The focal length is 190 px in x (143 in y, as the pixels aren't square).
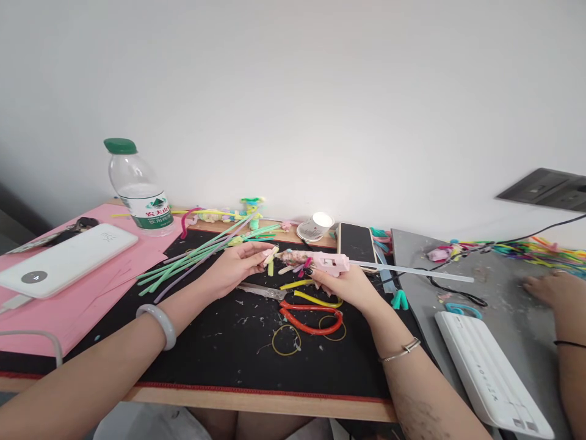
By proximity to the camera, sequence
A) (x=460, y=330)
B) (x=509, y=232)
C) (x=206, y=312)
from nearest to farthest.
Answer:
(x=206, y=312), (x=460, y=330), (x=509, y=232)

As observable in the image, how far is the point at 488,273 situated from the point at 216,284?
0.593 meters

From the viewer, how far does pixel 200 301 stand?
24.2 cm

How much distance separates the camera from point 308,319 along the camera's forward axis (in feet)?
0.969

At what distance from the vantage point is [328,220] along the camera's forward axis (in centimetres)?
42.0

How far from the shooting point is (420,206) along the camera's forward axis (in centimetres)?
67.3

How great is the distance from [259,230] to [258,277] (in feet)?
0.486

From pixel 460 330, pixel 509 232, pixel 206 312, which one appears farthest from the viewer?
pixel 509 232

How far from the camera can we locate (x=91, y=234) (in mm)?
301

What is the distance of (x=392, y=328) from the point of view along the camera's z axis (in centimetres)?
25.4

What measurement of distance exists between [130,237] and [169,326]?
0.736 feet

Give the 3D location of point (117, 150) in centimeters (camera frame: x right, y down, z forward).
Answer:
(-23.0, -12.0, 24.2)

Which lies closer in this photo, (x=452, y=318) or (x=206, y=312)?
(x=206, y=312)

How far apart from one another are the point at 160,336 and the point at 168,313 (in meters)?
0.029

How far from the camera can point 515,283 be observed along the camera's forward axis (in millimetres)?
446

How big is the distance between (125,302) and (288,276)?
24.8cm

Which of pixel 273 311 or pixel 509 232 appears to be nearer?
pixel 273 311

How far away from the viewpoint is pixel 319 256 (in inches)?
11.00

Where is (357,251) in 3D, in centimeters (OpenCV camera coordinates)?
(13.3, 8.9, 40.9)

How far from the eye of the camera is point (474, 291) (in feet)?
1.334

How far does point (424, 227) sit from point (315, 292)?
0.414 metres

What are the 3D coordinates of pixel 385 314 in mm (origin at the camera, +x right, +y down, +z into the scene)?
(124, 171, 266)
